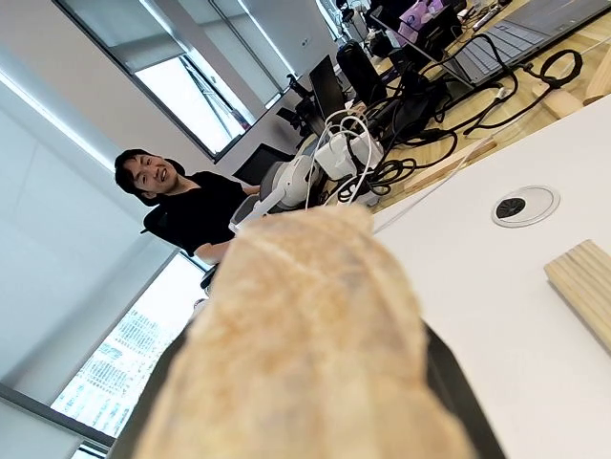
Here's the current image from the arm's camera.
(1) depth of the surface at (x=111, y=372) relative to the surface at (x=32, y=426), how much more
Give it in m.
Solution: 0.35 m
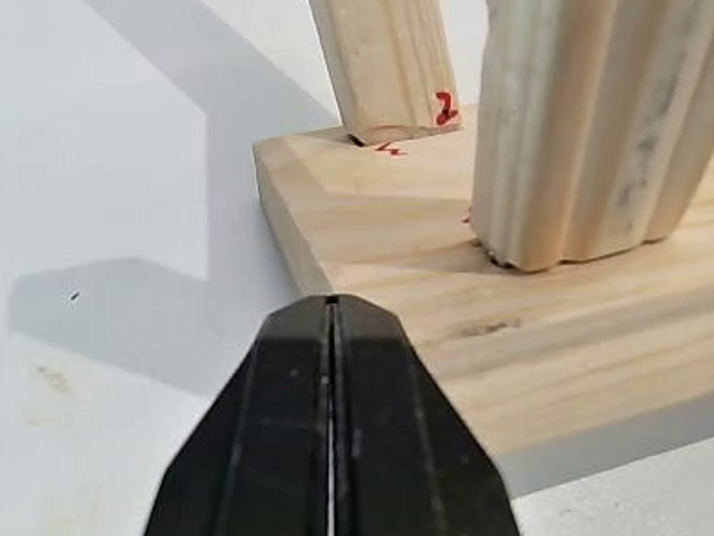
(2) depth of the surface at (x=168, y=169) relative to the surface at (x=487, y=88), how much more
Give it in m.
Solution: 0.11 m
